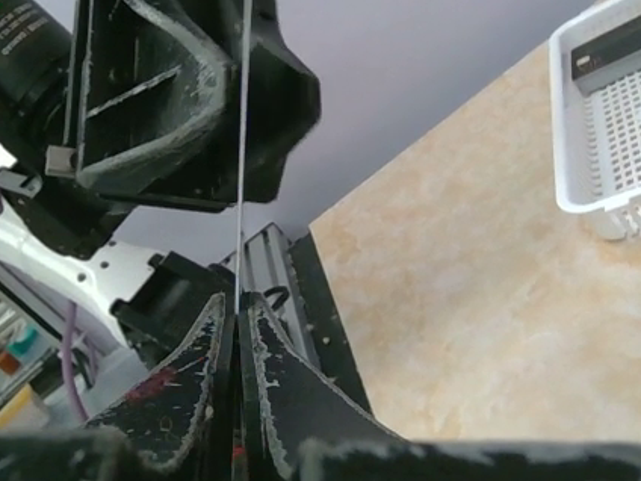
Prompt: Point (157, 67) or point (405, 189), which one's closer?
Response: point (157, 67)

Prompt: Need depth of point (157, 52) from the camera. (in cm)
Response: 19.4

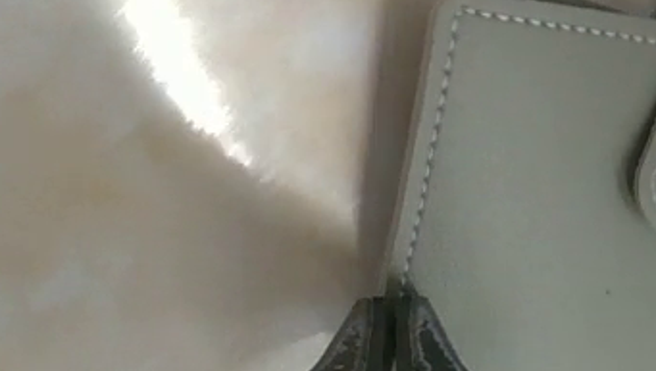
Prompt: Point (449, 368) or point (8, 337), which one's closer?
Response: point (449, 368)

Prompt: Need depth of point (449, 310) from the camera. (in cm)
Response: 15.1

